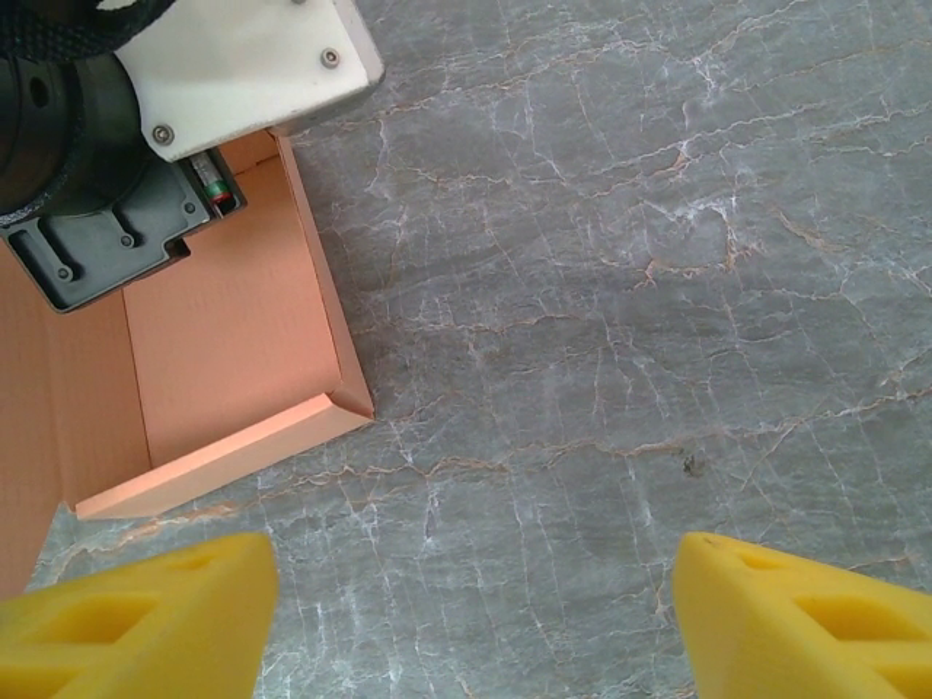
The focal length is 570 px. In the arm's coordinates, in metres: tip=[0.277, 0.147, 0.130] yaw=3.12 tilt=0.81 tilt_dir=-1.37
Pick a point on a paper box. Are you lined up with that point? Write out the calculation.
Paper box: at (219, 364)
Spot straight below the gripper: (547, 549)
Gap right in the image ≈ -0.140 m
Gap up in the image ≈ 0.076 m
Image right, in the arm's axes = (cos(yaw), sin(yaw)) = (cos(3.12), sin(3.12)) = (-1.000, 0.022)
Image up, in the arm's axes = (-sin(yaw), cos(yaw)) = (-0.022, -1.000)
Move = gap right × image right + gap up × image up = -0.140 × (-1.000, 0.022) + 0.076 × (-0.022, -1.000) = (0.138, -0.079) m
New position = tip + move = (0.277, 0.147) + (0.138, -0.079) = (0.415, 0.068) m
Distance to move = √(0.138² + (-0.079)²) = 0.159 m
Lined up (within 0.02 m)? 0.159 ≥ 0.02, so no
